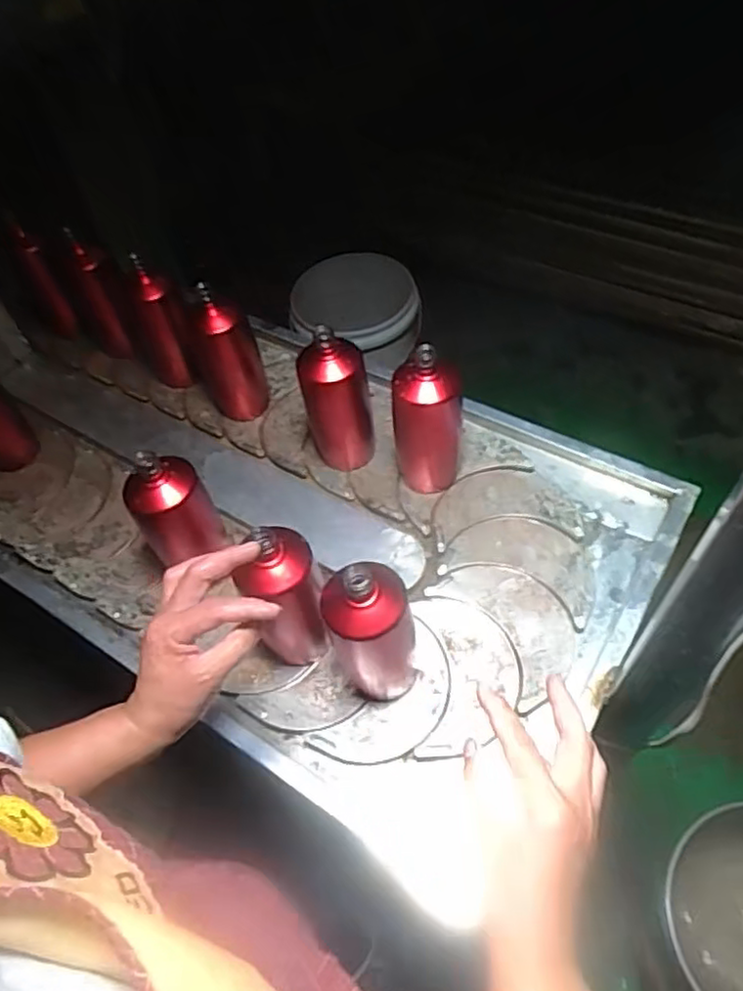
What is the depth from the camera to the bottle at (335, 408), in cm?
85.6
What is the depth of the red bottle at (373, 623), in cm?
67.2
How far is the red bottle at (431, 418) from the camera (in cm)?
81.4
